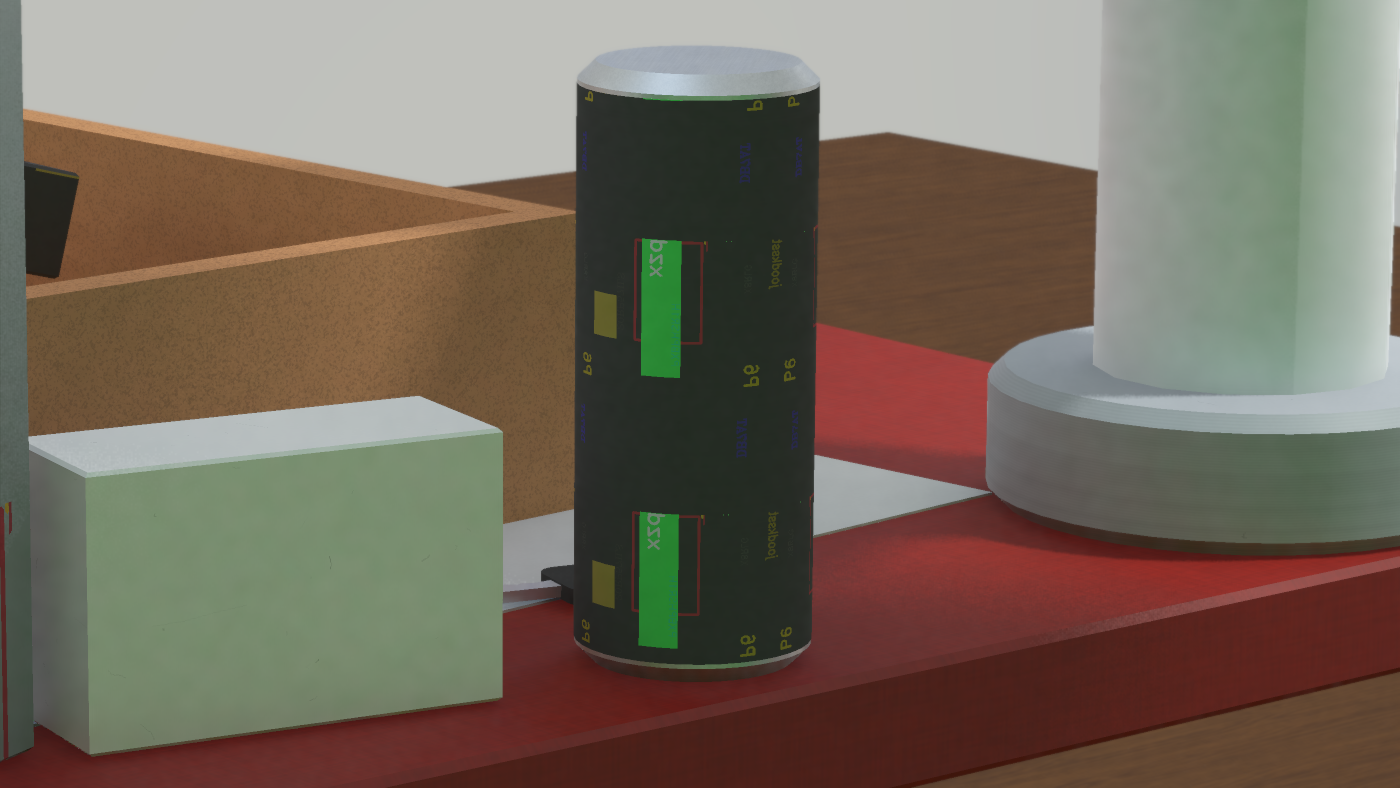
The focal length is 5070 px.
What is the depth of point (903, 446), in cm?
134.6
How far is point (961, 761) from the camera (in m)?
1.141
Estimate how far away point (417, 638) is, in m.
1.076
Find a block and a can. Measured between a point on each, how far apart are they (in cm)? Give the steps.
Block: pixel (264, 572), depth ≈ 105.5 cm
Can: pixel (695, 360), depth ≈ 109.0 cm
Difference across the image ≈ 10.0 cm
Depth difference = 109.0 - 105.5 = 3.5 cm
Distance = sqrt(difference across the image^2 + depth difference^2) = sqrt(10.0^2 + 3.5^2) = 10.6 cm
